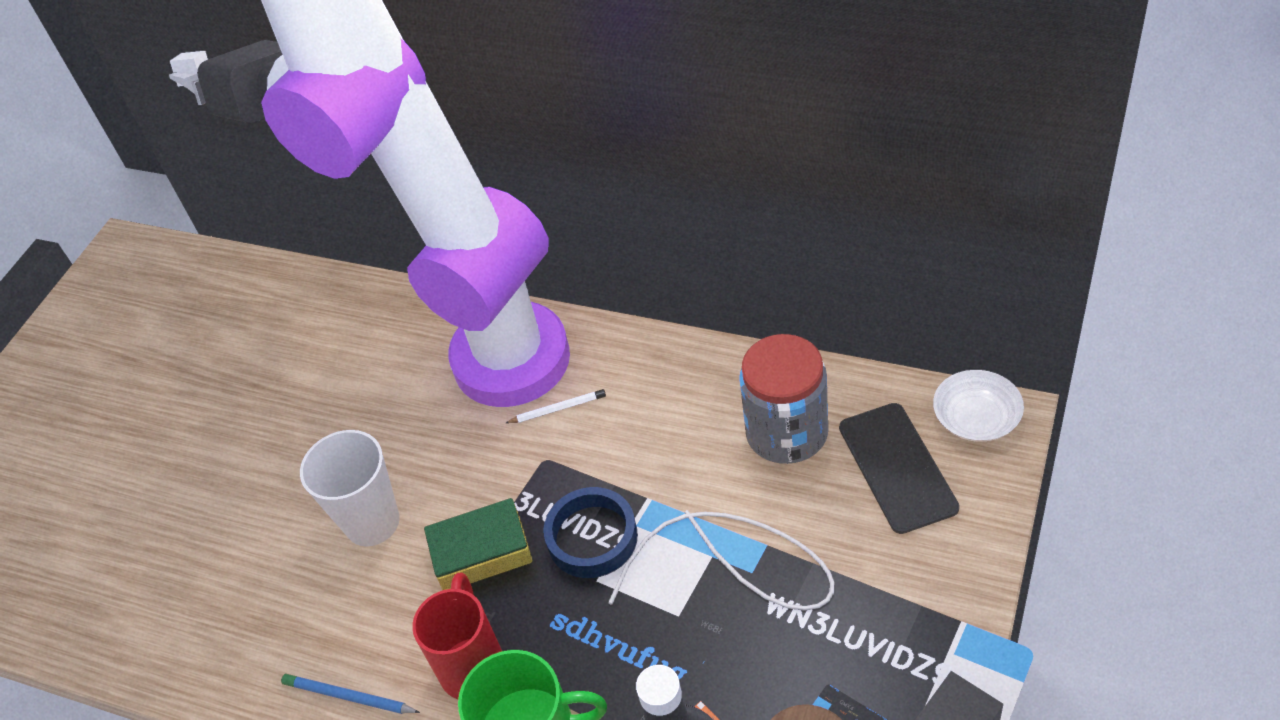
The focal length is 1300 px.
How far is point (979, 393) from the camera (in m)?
1.389
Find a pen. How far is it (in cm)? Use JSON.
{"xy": [347, 694], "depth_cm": 125.5}
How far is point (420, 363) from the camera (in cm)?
152.5
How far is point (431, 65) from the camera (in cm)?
150.7
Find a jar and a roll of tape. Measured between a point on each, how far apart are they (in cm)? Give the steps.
Jar: pixel (784, 398), depth ≈ 128.2 cm
Roll of tape: pixel (580, 503), depth ≈ 135.8 cm
Gap in the image plane ≈ 23.2 cm
Depth gap = 135.8 - 128.2 = 7.6 cm
Distance = √(gap in the image plane² + depth gap²) = √(23.2² + 7.6²) = 24.4 cm
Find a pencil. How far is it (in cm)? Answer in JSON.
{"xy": [558, 406], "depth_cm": 144.7}
